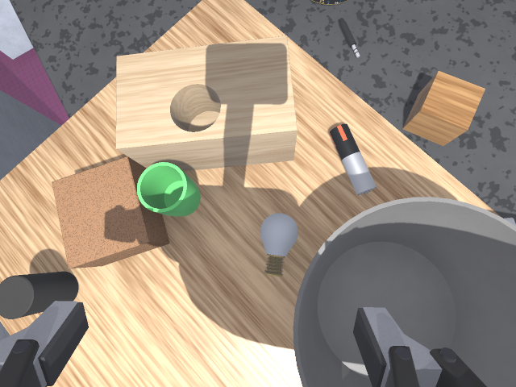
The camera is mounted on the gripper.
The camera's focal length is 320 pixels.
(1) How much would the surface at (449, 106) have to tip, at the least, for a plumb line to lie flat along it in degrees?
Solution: 90
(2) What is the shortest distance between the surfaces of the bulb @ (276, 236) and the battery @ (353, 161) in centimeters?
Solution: 6.3
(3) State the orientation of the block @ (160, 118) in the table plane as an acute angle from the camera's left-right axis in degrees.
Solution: 5
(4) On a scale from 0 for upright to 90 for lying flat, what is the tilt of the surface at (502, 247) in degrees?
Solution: 11
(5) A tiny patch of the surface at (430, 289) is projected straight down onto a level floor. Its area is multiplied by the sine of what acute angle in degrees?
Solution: 90
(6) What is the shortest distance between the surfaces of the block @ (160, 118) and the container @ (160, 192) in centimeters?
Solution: 0.6
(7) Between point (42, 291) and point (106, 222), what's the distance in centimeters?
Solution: 7.4
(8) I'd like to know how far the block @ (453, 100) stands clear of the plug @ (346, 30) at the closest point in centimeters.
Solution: 6.9
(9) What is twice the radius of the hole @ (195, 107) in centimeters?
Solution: 3.9
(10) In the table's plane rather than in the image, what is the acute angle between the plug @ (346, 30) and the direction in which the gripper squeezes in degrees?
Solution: 69
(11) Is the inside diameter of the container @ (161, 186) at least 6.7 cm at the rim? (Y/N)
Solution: N
